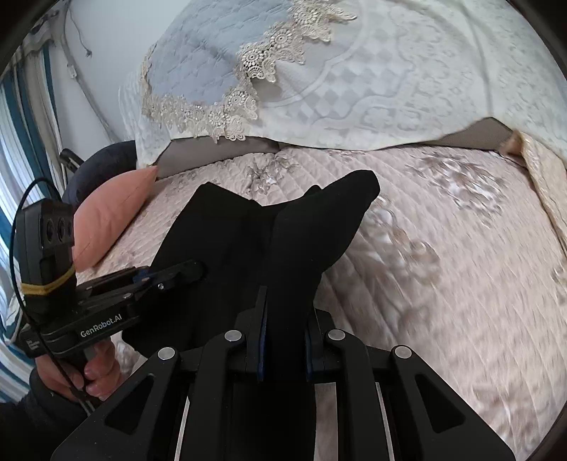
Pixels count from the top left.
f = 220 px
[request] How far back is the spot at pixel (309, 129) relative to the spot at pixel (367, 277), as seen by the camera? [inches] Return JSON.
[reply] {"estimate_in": 7.7}
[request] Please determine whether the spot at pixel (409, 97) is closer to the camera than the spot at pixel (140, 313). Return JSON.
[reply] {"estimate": false}
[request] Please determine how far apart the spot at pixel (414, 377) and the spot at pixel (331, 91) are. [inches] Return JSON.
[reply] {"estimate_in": 16.0}
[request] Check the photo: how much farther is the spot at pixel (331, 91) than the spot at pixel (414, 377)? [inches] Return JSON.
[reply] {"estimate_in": 10.4}
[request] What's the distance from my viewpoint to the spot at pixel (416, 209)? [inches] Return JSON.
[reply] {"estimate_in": 8.8}
